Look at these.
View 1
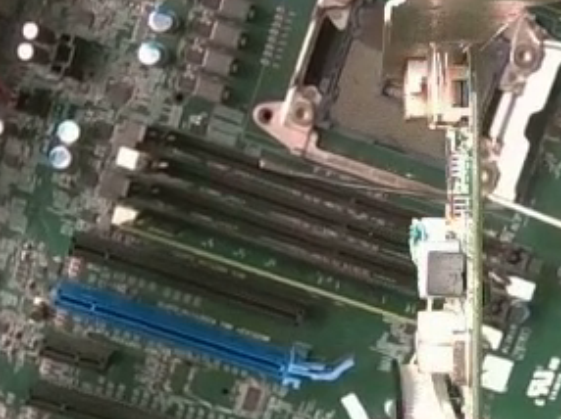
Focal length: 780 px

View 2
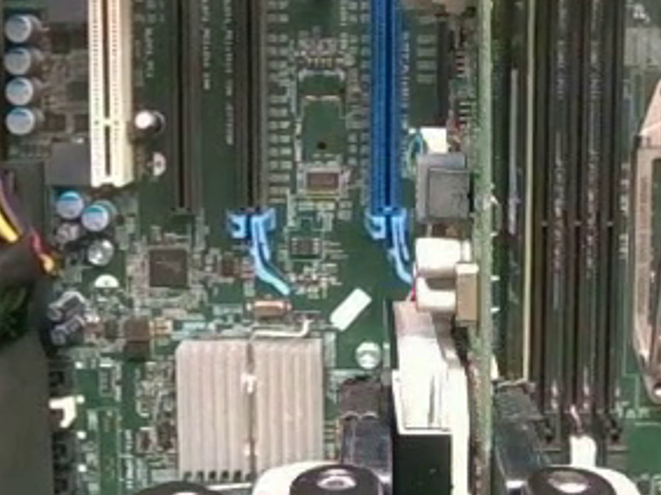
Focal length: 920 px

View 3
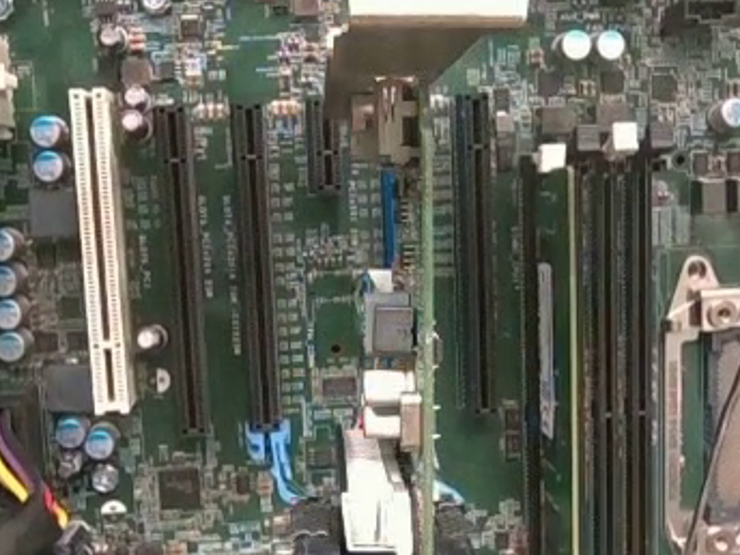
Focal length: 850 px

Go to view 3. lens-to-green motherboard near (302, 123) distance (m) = 0.23
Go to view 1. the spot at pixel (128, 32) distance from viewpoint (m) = 0.29
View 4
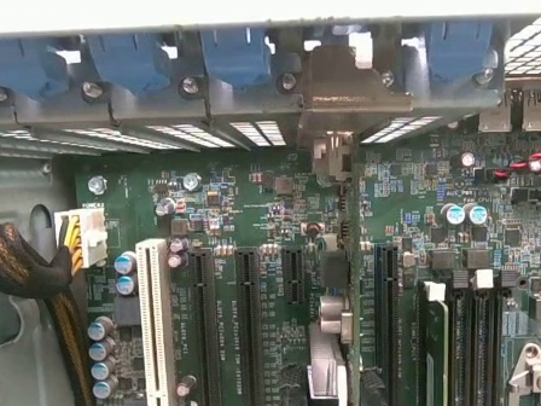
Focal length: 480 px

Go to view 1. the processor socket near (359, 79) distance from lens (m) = 0.28
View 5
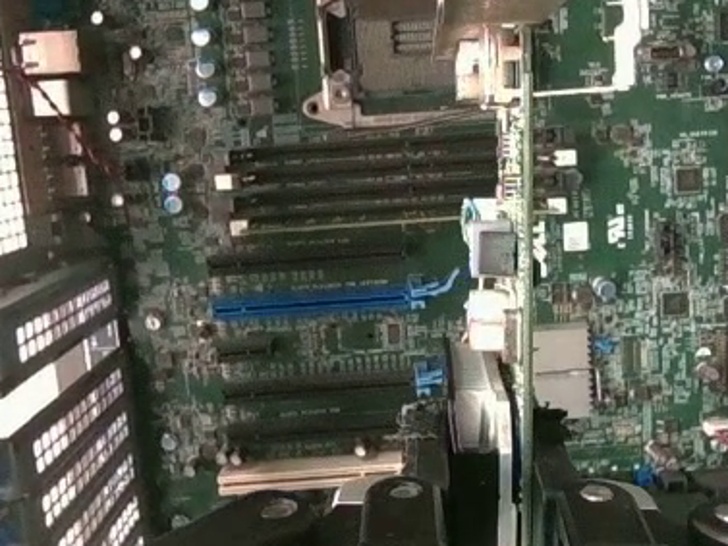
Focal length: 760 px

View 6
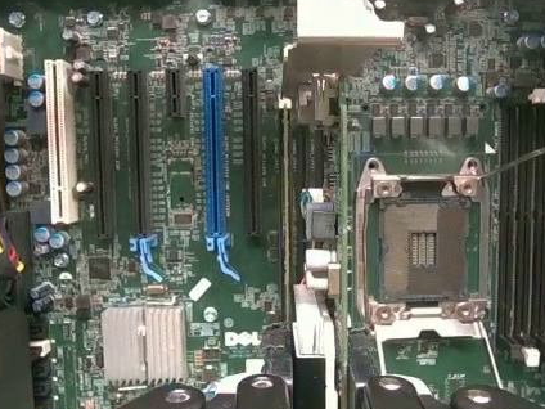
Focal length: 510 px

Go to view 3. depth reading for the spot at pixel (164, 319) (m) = 0.23
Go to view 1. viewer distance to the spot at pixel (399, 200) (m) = 0.29
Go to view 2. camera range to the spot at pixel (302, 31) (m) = 0.27
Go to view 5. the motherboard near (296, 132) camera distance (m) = 0.34
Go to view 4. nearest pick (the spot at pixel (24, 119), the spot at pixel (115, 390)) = spot at pixel (24, 119)
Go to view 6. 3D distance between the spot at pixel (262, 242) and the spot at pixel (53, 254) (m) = 0.12
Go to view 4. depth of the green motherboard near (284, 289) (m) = 0.21
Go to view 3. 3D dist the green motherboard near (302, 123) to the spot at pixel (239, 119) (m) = 0.02
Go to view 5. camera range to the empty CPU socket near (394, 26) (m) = 0.33
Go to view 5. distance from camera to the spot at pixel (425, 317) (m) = 0.36
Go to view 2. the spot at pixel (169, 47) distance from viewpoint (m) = 0.27
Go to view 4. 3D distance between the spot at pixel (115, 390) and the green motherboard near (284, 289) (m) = 0.09
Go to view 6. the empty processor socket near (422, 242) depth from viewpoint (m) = 0.28
